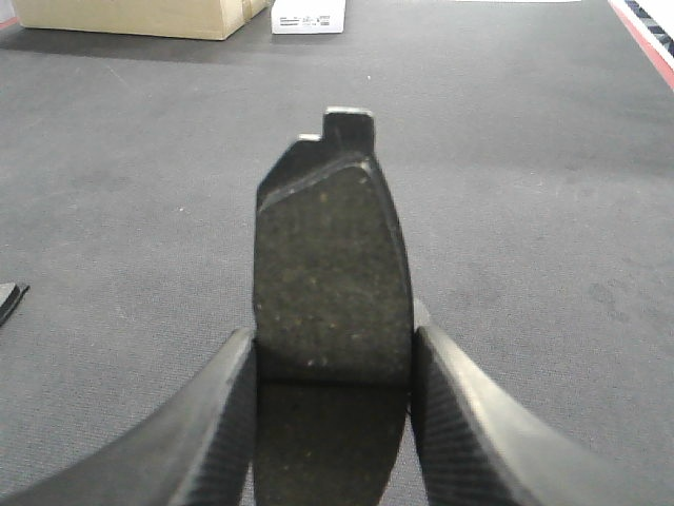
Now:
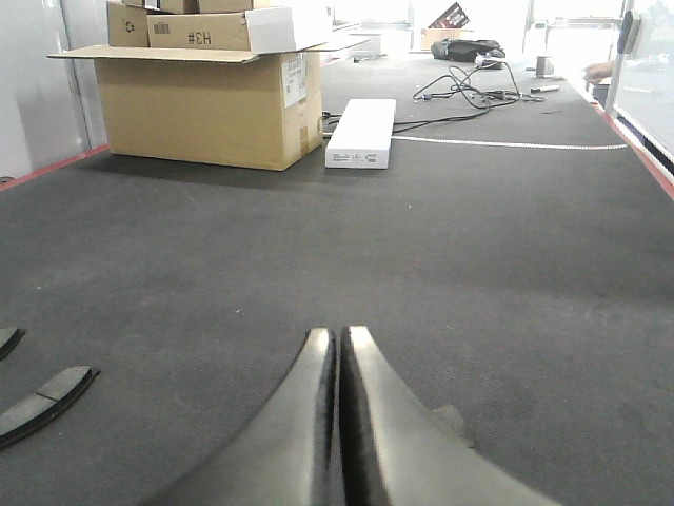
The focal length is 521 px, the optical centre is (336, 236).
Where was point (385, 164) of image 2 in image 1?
[340, 28]
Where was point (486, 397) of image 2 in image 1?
[452, 287]
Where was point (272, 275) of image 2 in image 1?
[218, 165]
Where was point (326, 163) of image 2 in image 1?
[274, 29]
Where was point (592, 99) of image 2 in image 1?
out of view
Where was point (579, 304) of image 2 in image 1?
[550, 179]
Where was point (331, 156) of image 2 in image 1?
[278, 20]
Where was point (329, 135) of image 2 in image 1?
out of view
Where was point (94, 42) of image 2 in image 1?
out of view
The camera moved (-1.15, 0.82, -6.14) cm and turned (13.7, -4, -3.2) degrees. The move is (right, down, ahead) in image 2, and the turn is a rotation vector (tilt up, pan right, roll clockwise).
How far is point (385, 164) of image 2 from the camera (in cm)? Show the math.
Match in image 1: (340, 28)
Lens distortion: small
Without the rotation = (340, 28) rotated by (-13.7, 4, 3.2) degrees = (383, 163)
Parallax in x = 383 - 385 = -2 px, too small to triangulate
Depth ≈ 114.4 cm
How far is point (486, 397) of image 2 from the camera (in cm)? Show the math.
Match in image 1: (452, 287)
Lens distortion: small
Without the rotation = (452, 287) rotated by (-13.7, 4, 3.2) degrees = (492, 429)
Parallax in y = 429 - 397 = 32 px
Pixels from centre = 429 - 236 = 193 px
Depth = (focal length * move down - pixels from centre * move ahead) / parallax = (521 * 0.82 - 193 * (-6.14)) / 32 = (427.22 - (-1185.02)) / 32 = 1612.24 / 32 = 50.4 cm
